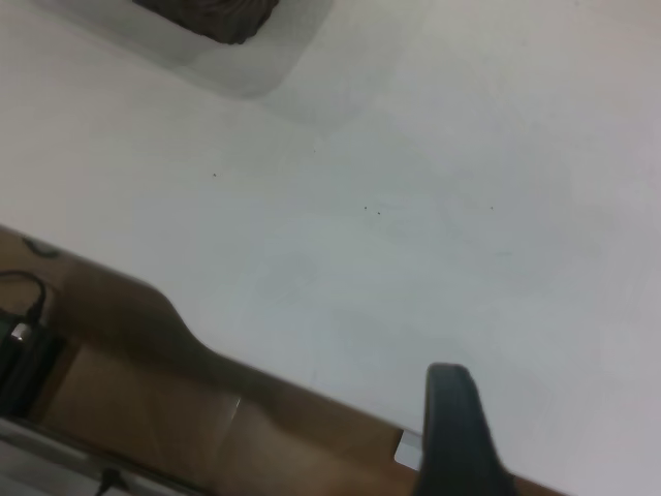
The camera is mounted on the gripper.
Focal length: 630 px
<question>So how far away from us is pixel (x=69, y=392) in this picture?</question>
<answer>51.6 inches.</answer>
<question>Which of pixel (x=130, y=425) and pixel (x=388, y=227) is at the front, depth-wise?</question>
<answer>Pixel (x=388, y=227).</answer>
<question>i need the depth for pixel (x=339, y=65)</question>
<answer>18.3 inches.</answer>
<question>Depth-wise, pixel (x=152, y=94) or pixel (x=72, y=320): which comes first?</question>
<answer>Pixel (x=152, y=94).</answer>
